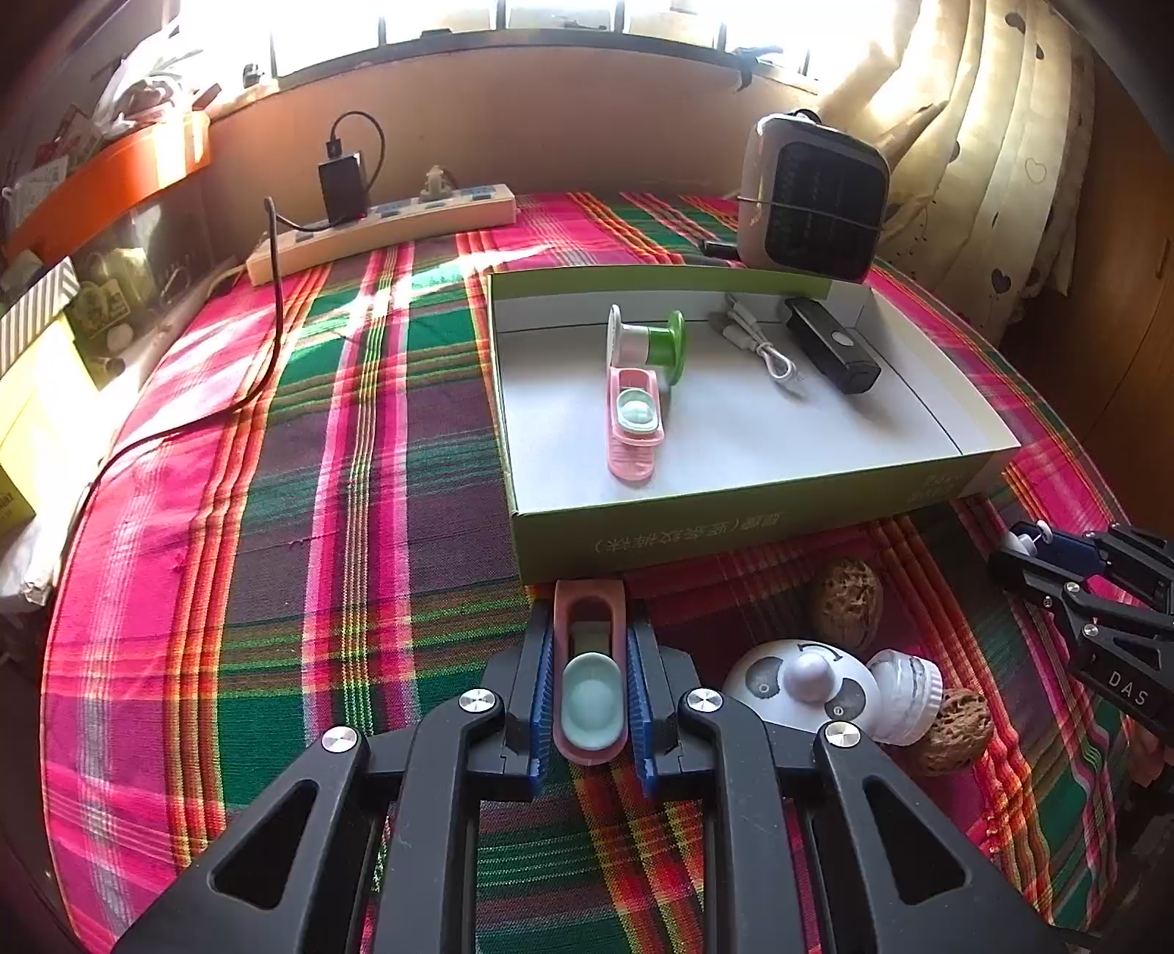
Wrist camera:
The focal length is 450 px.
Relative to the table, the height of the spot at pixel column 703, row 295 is 2.1 cm.
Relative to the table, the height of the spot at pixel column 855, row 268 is 3.1 cm.
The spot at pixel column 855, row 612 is 2.1 cm above the table.
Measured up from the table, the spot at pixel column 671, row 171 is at 2.3 cm.
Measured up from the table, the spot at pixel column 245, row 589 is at 0.0 cm.
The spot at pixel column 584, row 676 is 1.8 cm above the table.
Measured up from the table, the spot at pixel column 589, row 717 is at 1.7 cm.
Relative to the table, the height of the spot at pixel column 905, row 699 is 2.5 cm.
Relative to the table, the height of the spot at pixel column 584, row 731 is 1.7 cm.
